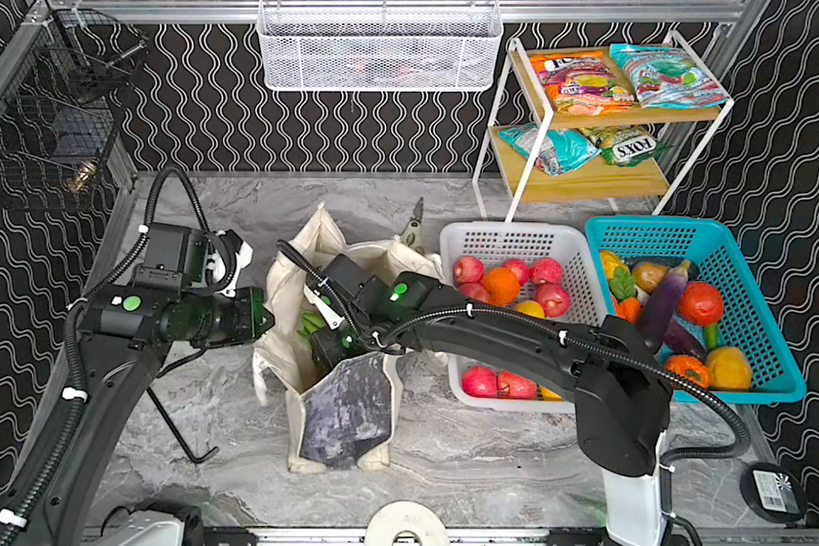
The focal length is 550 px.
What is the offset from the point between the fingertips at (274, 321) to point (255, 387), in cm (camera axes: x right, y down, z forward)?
-1.8, 7.9, -4.4
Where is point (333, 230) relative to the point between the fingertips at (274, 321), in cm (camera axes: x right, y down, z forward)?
7.9, -12.7, 5.4
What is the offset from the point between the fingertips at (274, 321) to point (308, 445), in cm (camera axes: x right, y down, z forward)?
4.8, 16.9, -0.4
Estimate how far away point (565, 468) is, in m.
0.843
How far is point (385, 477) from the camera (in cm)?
83.6
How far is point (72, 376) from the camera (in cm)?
46.9
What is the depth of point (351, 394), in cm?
73.3
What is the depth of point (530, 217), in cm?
116.1
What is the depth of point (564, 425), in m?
0.886
